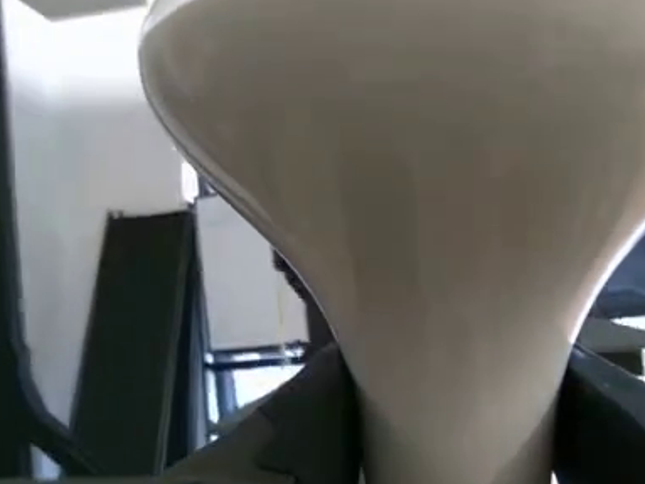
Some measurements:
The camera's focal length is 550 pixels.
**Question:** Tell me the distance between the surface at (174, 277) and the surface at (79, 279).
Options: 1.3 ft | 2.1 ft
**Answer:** 2.1 ft

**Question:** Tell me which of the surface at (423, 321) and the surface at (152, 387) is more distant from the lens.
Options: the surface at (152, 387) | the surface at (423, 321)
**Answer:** the surface at (152, 387)

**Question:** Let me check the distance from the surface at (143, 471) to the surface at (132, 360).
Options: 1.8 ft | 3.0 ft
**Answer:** 1.8 ft

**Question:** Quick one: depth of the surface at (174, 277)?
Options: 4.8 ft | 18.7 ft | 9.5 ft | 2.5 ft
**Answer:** 9.5 ft

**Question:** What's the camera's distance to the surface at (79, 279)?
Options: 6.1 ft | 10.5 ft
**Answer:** 10.5 ft

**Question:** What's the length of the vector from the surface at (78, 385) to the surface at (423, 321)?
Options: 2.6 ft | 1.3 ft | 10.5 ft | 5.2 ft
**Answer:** 10.5 ft

